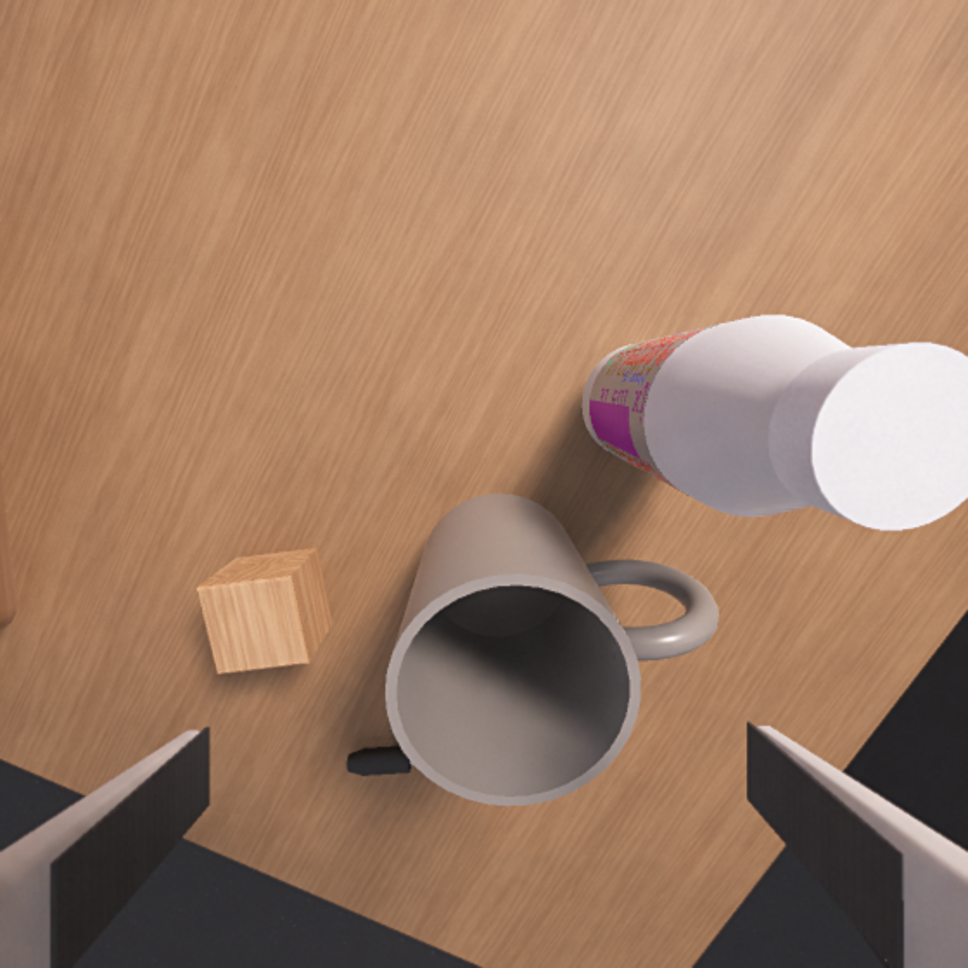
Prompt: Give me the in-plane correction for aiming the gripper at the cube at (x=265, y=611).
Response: 3.2 inches to the left and 0.3 inches up

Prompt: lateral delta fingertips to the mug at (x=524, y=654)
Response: 0.7 inches to the right

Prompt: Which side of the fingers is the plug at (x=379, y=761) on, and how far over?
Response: 1.8 inches to the left

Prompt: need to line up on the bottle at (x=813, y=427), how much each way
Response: 2.1 inches to the right and 2.5 inches up

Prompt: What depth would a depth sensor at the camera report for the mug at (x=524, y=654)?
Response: around 8.7 inches

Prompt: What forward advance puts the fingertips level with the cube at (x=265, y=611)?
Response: around 3.9 inches

